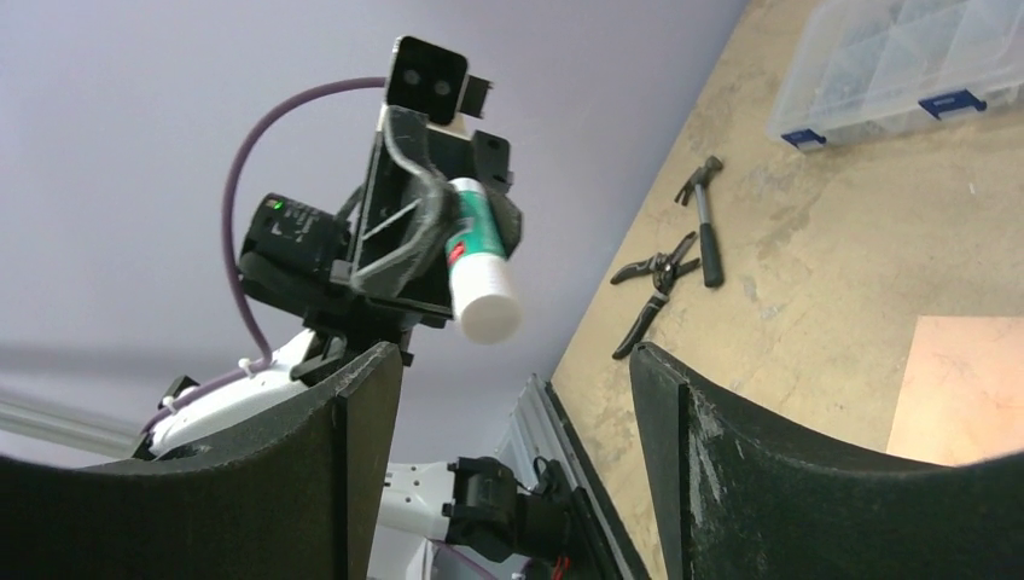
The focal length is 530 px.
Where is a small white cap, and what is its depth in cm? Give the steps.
Pixel: (484, 305)
Opposite edges: (453, 308), (512, 289)
Apparent size = √((512 - 453)² + (308 - 289)²) = 62 px
Physical size ≈ 1.9 cm
Depth = focal length × physical size / apparent size = 530 × 1.9 / 62 = 16.2 cm
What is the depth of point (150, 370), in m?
0.734
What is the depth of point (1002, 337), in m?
0.282
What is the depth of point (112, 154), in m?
0.638
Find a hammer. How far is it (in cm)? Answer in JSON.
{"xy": [694, 186], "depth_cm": 60.3}
